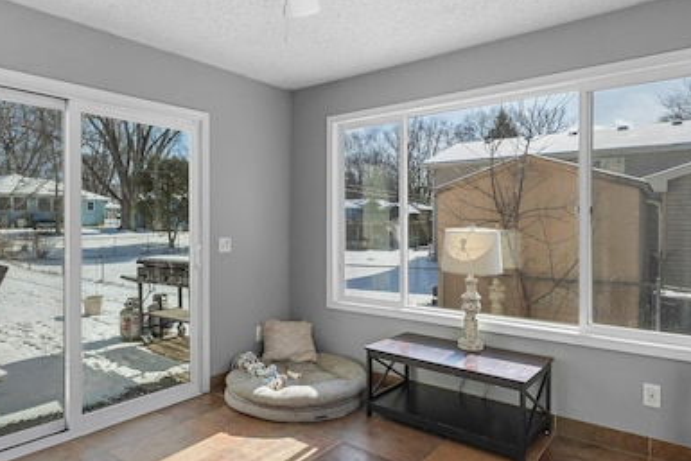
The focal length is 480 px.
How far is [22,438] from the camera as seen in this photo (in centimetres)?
267

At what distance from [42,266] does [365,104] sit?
2.59m

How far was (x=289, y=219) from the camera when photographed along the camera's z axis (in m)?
4.41

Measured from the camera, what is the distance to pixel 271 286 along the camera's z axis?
4.23 meters

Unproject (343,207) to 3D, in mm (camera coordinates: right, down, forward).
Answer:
(-28, -199, 4125)

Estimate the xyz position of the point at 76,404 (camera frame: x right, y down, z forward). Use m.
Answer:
(-1.68, 1.08, 2.87)

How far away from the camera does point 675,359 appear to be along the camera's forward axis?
2662mm

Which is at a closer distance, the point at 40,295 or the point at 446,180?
the point at 40,295

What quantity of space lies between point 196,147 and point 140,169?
494 mm

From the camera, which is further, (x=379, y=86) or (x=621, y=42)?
(x=379, y=86)

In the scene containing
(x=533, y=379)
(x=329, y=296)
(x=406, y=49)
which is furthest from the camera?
(x=329, y=296)

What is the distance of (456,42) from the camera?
128 inches

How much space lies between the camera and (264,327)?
4055 mm

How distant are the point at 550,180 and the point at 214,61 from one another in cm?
256

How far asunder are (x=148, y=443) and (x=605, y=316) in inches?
113

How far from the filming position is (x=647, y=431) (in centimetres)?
275

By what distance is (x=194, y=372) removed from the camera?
361 cm

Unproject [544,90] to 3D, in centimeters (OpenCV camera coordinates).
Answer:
(126, -89, 310)

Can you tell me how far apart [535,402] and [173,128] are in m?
3.06

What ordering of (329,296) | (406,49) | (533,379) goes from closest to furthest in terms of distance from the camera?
(533,379)
(406,49)
(329,296)

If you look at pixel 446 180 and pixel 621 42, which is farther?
pixel 446 180

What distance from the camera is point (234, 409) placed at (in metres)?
3.32

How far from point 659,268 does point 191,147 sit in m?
3.19
